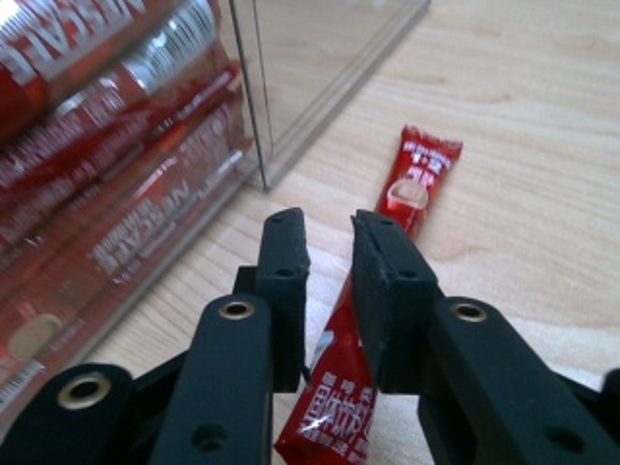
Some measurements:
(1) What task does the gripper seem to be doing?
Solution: Picking up a coffee stick packet
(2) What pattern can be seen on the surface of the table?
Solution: The table has a pale wood-grain pattern.
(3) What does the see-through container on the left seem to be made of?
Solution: Clear plastic or acrylic
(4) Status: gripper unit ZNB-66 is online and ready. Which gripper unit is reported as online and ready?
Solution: The unit reported as online and ready is ZNB-66.
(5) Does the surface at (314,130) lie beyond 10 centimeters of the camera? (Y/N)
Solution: Y
